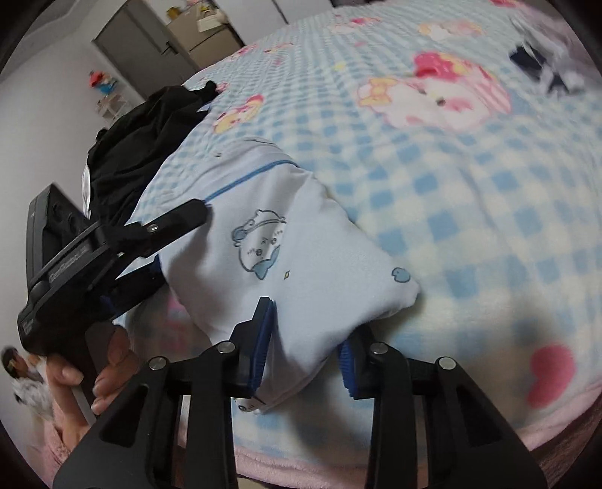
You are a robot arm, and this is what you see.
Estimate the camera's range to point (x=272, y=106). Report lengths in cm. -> 28.7 cm.
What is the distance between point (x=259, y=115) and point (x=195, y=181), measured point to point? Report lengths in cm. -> 18.5 cm.
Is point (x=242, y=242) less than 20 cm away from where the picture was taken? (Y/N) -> Y.
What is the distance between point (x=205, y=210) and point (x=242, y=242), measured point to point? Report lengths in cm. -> 3.3 cm.
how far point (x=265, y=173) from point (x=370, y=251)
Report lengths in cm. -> 8.5 cm.
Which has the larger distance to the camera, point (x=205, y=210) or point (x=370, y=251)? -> Point (x=205, y=210).
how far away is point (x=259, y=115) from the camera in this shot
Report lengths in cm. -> 28.8 cm.
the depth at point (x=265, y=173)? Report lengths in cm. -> 14.6 cm.
